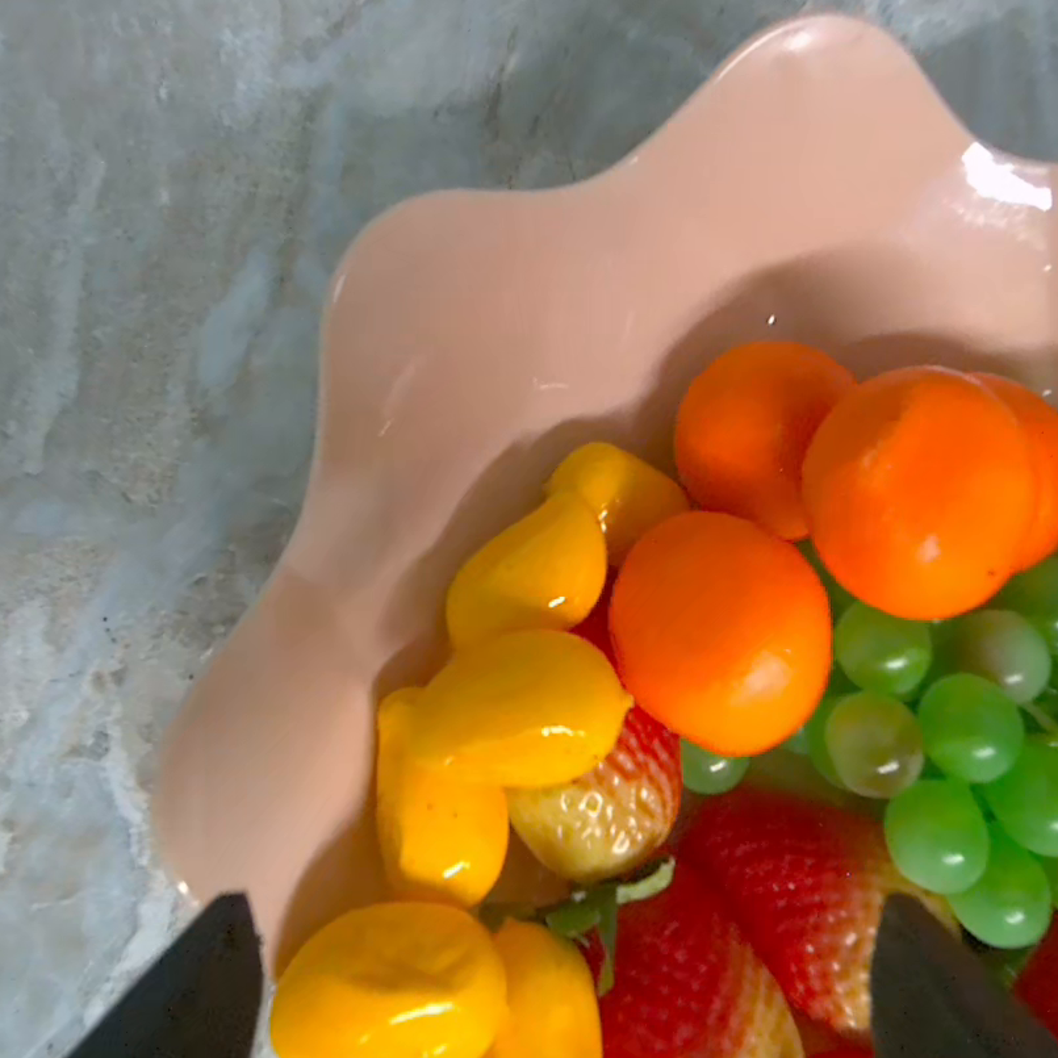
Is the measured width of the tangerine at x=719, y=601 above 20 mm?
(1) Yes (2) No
1
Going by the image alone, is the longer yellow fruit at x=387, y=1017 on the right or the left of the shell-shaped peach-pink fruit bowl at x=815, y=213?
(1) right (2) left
2
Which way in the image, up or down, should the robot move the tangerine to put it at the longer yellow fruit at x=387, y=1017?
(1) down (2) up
1
